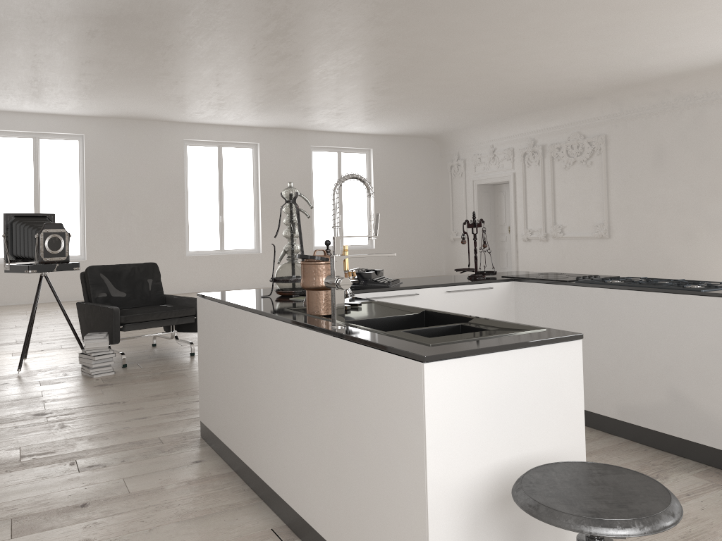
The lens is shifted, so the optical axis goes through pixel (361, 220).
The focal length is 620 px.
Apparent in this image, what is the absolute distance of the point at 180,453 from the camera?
3565 mm

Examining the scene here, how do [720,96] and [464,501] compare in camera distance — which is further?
[720,96]

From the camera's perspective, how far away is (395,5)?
7.09m

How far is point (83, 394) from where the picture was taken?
16.4 ft

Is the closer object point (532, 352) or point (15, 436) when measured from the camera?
point (532, 352)

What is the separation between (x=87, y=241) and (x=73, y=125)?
2.44m

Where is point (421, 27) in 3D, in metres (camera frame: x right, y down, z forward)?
(0.76, -2.45, 7.87)

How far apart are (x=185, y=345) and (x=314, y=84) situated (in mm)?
5379

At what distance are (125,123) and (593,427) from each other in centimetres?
1206

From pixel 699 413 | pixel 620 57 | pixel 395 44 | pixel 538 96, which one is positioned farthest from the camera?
pixel 538 96

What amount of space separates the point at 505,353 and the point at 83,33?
7.58 meters

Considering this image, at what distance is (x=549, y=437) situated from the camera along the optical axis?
6.42 ft

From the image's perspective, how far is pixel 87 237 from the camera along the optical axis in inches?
511

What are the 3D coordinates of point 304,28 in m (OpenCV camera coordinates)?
(-0.70, -2.41, 7.81)

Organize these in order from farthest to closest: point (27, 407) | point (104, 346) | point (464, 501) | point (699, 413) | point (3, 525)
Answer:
point (104, 346)
point (27, 407)
point (699, 413)
point (3, 525)
point (464, 501)

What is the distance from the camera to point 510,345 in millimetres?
1882

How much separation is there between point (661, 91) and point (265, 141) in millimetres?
8571

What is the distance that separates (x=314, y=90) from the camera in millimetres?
11188

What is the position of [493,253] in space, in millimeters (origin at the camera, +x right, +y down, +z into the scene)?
(3492, 856, 16376)

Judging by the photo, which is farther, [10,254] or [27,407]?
[10,254]

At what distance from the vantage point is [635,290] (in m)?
3.55

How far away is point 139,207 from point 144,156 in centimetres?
112

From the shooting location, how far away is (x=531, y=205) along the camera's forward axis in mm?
14481
